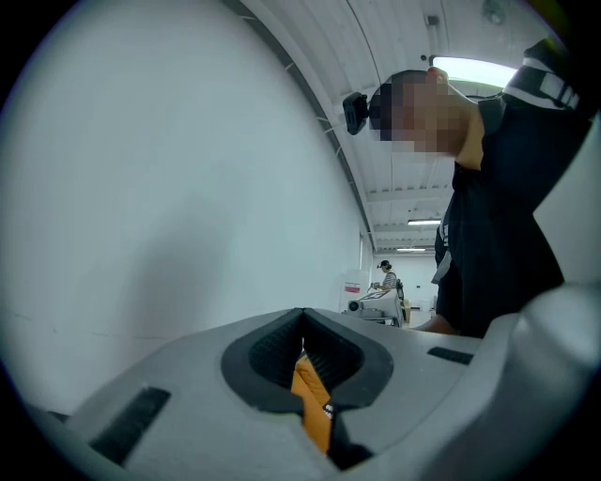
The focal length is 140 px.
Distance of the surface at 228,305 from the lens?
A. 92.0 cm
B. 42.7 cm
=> B.
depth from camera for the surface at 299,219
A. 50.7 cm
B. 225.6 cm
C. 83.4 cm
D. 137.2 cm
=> C.
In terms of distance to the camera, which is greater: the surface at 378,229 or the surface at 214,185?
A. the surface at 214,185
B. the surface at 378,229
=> B.
